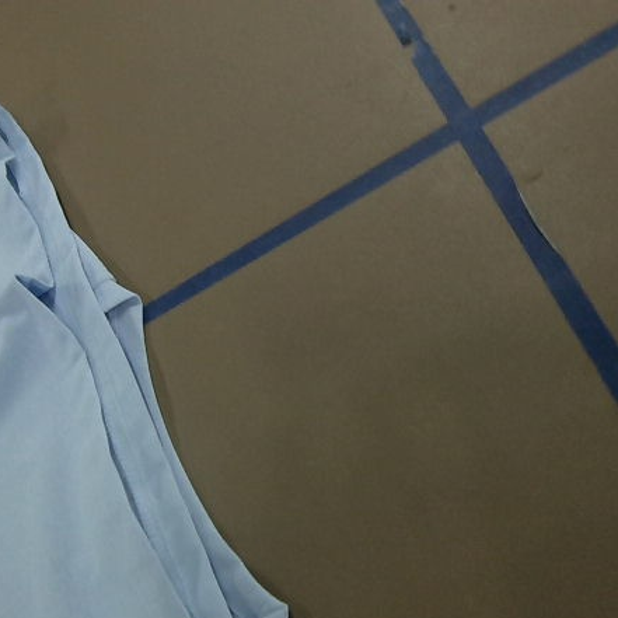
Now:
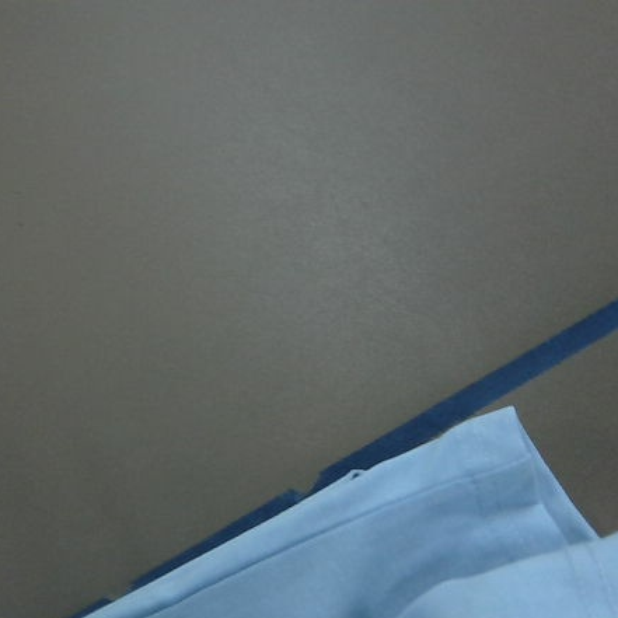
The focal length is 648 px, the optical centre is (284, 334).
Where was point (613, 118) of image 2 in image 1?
[278, 81]
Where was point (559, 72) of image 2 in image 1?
[255, 34]
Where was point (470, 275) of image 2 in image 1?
[135, 235]
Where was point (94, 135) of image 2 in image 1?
out of view
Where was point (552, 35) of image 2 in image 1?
out of view
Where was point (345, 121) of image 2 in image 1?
[96, 95]
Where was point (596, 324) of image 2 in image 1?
[201, 279]
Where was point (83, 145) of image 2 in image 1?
out of view
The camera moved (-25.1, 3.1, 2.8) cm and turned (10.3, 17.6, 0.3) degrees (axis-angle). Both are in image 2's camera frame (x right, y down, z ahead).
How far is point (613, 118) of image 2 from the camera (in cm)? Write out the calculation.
Match in image 1: (278, 81)
Lens distortion: small
Without the rotation = (278, 81) rotated by (-10.3, -17.6, -0.3) degrees = (76, 200)
Parallax in x = 76 - 613 = -537 px
Pixels from centre = 76 - 284 = -208 px
Depth = (focal length * move right - pixels from centre * move ahead) / parallax = (648 * (-25.1) - (-208) * 2.8) / (-537) = (-16264.8 - (-582.4)) / (-537) = -15682.4 / (-537) = 29.2 cm
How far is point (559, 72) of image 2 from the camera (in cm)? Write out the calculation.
Match in image 1: (255, 34)
Lens distortion: small
Without the rotation = (255, 34) rotated by (-10.3, -17.6, -0.3) degrees = (53, 154)
Parallax in x = 53 - 559 = -506 px
Pixels from centre = 53 - 284 = -231 px
Depth = (focal length * move right - pixels from centre * move ahead) / parallax = (648 * (-25.1) - (-231) * 2.8) / (-506) = (-16264.8 - (-646.8)) / (-506) = -15618 / (-506) = 30.9 cm
